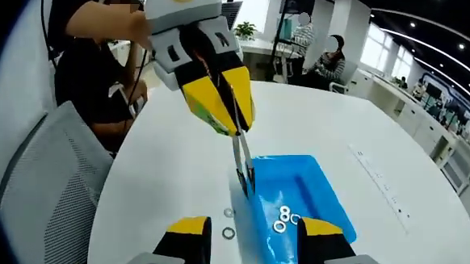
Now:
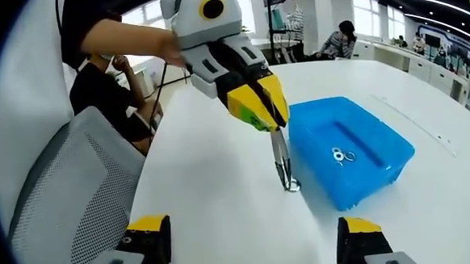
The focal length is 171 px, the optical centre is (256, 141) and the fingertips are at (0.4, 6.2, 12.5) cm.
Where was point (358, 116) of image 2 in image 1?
[318, 180]
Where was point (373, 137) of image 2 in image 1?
[324, 208]
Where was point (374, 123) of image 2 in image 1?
[328, 193]
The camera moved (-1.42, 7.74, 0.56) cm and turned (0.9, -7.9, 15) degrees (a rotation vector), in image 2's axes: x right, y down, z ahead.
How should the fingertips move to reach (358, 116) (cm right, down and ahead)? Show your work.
In image 1: (318, 180)
Lens distortion: too large to triangulate
Depth by eye ≈ 24.0 cm
Right of the camera ≈ 16.7 cm
Down from the camera ≈ -4.1 cm
From the fingertips = (right, down, depth) - fingertips = (16.7, -4.1, 24.0) - (0.4, 6.2, 12.5) = (16.3, -10.3, 11.5) cm
Between the fingers? no
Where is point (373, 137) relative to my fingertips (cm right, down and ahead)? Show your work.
In image 1: (324, 208)
Lens distortion: too large to triangulate
Depth by eye ≈ 21.4 cm
Right of the camera ≈ 17.6 cm
Down from the camera ≈ -0.6 cm
From the fingertips = (right, down, depth) - fingertips = (17.6, -0.6, 21.4) - (0.4, 6.2, 12.5) = (17.2, -6.8, 8.9) cm
Between the fingers? no
